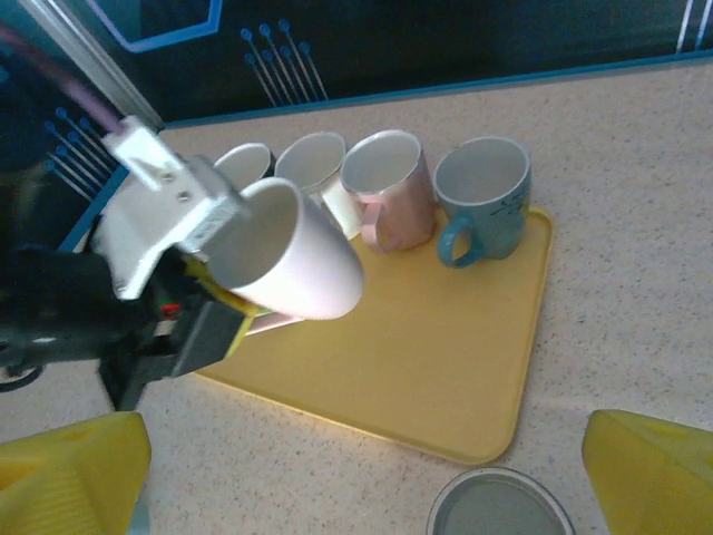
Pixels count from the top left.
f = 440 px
Q: Is the light blue mug @ (481, 178) wider than 14 cm across? Reply YES or NO.
A: NO
Q: Centring the light blue mug @ (481, 178) horizontally in the frame: does it need to travel right or left?
A: left
Q: To place the yellow tray @ (421, 368) at the white mug @ (313, 275), which direction across the image would it travel, left or right?
A: left
Q: Okay, so there's the light blue mug @ (481, 178). Is the white mug @ (313, 275) farther from the camera than that, or closer?
A: closer
Q: From the yellow tray @ (421, 368) to the pink mug @ (384, 169): what is the 3D move in camera-relative left/right, up/down and forward/back? In centimeters, please.
A: left 3.3 cm, then up 19.0 cm, then forward 2.3 cm
Q: Determine whether the yellow tray @ (421, 368) is down or up from the light blue mug @ (481, 178) in the image.
A: down
